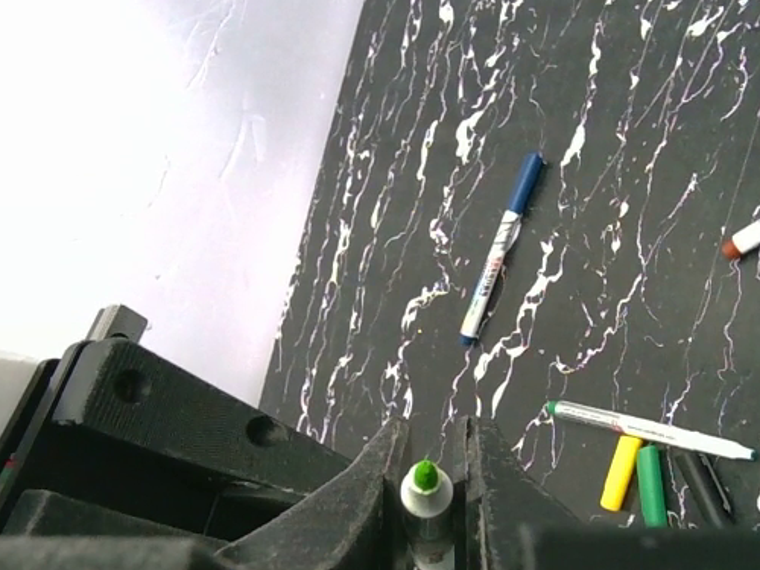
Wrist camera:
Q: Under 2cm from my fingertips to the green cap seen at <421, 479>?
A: no
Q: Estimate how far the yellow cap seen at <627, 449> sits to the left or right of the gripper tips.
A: right by 3.6in
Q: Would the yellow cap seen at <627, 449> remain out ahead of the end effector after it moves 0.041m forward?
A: yes
